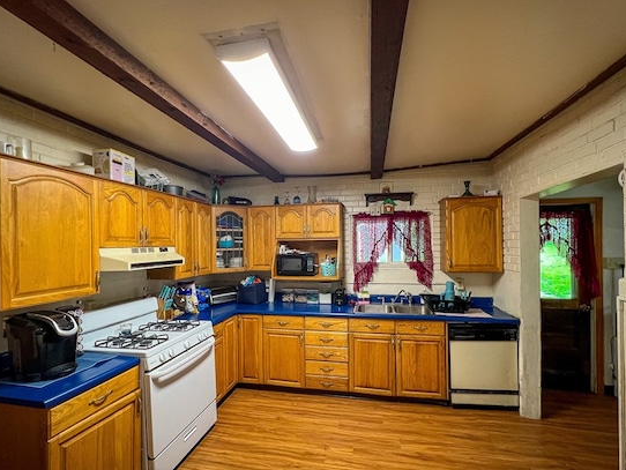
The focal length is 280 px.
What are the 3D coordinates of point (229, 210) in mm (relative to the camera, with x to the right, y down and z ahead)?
(-983, -271, 3334)

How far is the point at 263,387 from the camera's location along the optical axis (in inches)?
118

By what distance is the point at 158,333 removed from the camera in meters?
2.20

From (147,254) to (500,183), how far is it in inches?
133

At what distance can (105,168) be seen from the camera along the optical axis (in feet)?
6.88

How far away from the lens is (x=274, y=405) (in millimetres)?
2674

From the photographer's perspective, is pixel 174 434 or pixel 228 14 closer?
pixel 228 14

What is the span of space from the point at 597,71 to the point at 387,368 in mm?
2623

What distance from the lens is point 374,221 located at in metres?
3.40

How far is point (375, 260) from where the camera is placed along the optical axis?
3366 mm

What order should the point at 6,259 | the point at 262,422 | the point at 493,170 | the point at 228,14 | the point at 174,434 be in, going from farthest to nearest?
the point at 493,170
the point at 262,422
the point at 174,434
the point at 6,259
the point at 228,14

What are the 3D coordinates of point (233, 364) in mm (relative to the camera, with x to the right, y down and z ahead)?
(-833, 1374, 2907)

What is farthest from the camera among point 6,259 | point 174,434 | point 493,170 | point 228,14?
point 493,170

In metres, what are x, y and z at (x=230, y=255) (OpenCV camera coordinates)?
(-1.01, 0.27, 3.44)

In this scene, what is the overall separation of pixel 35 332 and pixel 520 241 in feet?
11.4

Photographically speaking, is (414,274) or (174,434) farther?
(414,274)

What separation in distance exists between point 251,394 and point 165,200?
2127 mm

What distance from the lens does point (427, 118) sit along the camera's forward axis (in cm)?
207

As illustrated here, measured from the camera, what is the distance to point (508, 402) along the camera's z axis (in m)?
2.50

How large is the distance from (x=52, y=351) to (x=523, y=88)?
3.05 meters

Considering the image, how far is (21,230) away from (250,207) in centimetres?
212

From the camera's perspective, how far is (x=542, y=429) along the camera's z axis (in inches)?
88.6

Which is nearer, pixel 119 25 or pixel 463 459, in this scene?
pixel 119 25
